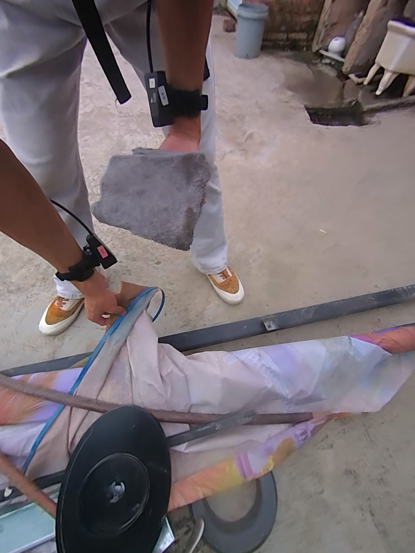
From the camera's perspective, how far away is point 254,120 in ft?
5.420

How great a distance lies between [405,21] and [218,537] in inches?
120.93

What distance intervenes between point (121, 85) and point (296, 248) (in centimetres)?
83.3

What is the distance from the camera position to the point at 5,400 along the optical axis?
1.763 ft

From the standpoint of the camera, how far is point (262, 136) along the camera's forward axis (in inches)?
60.00

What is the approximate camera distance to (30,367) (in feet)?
2.043

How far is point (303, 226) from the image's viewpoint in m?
1.045

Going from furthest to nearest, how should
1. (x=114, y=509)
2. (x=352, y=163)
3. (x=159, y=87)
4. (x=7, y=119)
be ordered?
(x=352, y=163) > (x=114, y=509) > (x=7, y=119) > (x=159, y=87)

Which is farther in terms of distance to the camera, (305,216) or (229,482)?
(305,216)

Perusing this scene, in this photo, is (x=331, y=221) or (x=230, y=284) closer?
(x=230, y=284)

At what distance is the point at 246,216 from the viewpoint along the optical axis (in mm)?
1121

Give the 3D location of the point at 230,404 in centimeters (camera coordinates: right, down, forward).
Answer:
(5.5, 30.9, 54.5)

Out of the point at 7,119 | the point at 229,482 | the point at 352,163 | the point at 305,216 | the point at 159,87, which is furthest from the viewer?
the point at 352,163

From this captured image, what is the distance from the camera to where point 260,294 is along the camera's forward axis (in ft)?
2.926

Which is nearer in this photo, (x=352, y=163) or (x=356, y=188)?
(x=356, y=188)

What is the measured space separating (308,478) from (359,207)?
3.959 ft

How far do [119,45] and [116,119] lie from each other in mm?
1351

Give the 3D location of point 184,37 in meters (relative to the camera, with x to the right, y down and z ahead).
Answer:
(-0.033, -0.353, 0.334)

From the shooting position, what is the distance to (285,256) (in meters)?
0.992

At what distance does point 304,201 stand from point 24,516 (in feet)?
4.739

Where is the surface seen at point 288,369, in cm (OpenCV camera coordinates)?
(19.7, 22.6, 55.0)

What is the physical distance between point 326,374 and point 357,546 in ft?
1.258

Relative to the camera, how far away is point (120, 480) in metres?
0.479
